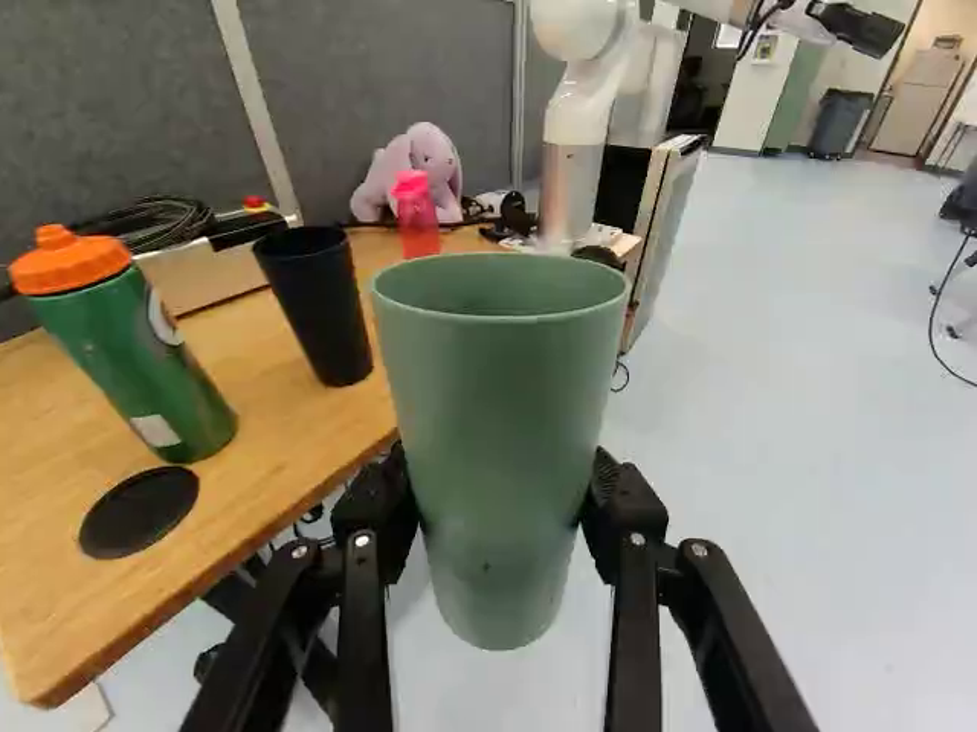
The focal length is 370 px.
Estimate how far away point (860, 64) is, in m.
4.78
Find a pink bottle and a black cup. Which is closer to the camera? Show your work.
Pink bottle: at (415, 206), depth ≈ 57.0 cm
Black cup: at (307, 260), depth ≈ 33.0 cm
Compare the depths: 33.0 < 57.0
Answer: black cup
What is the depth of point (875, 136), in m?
5.65
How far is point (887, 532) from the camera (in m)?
0.97
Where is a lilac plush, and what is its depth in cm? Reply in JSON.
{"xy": [422, 148], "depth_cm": 73.5}
